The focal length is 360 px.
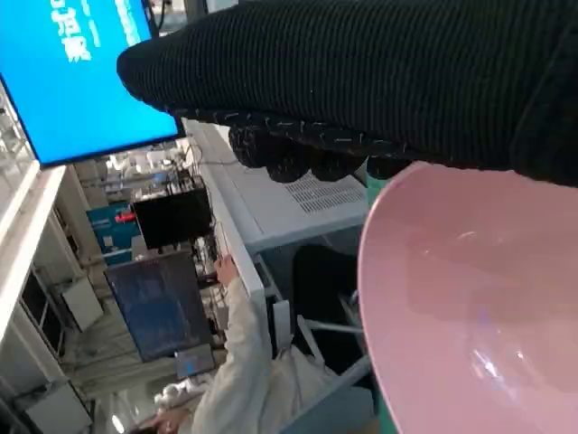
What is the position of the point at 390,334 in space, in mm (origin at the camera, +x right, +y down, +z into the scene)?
(48, 55, 169)

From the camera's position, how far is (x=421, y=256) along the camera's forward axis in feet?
0.52

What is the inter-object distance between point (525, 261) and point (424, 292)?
1.66 inches

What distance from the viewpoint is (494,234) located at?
143 mm

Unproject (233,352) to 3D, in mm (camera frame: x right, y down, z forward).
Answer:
(-150, 376, 999)

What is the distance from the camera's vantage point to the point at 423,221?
0.475 feet

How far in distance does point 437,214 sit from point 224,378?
984 millimetres

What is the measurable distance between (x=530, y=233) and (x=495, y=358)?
0.209 feet

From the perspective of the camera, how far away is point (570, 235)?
0.400 feet

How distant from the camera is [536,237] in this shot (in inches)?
5.18

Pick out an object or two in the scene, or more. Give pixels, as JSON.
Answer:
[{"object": "person", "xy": [234, 363]}]

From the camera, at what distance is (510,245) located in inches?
5.56

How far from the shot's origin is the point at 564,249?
12.6cm

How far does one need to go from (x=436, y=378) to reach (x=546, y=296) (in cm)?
6.0

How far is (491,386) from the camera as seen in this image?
0.16m
